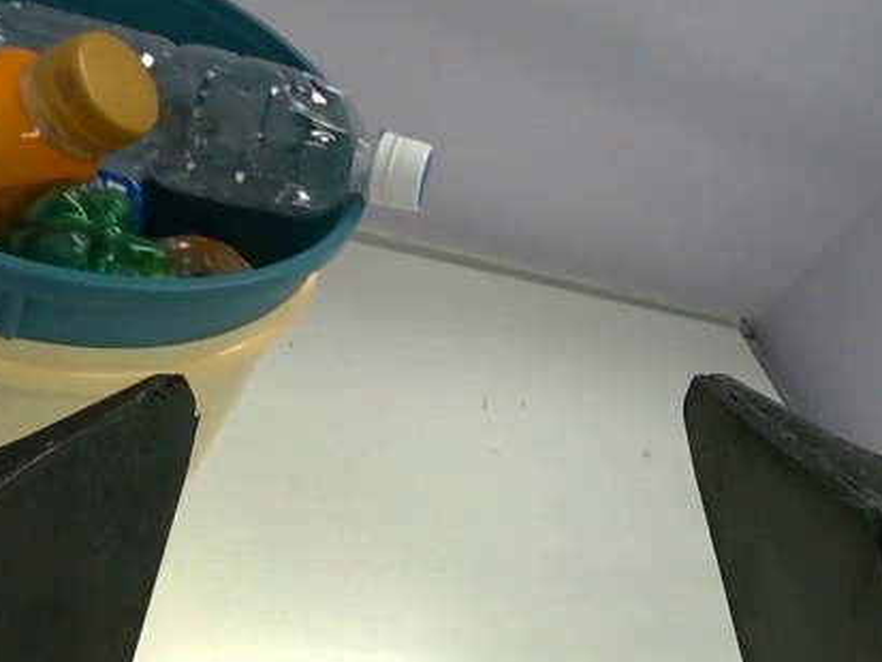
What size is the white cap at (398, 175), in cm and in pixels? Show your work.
True span ~ 2.9 cm
Edges: (391, 206), (407, 137)
Apparent span = sqrt((407 - 391)**2 + (206 - 137)**2) = 71 px
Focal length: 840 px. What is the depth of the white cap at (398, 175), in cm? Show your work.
Depth = focal length * true span / apparent span = 840 * 2.9 / 71 = 34.3 cm
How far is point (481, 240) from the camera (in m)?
0.906
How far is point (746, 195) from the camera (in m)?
0.960
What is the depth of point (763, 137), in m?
0.904
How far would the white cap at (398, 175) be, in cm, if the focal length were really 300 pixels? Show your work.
Depth = focal length * true span / apparent span = 300 * 2.9 / 71 = 12.3 cm
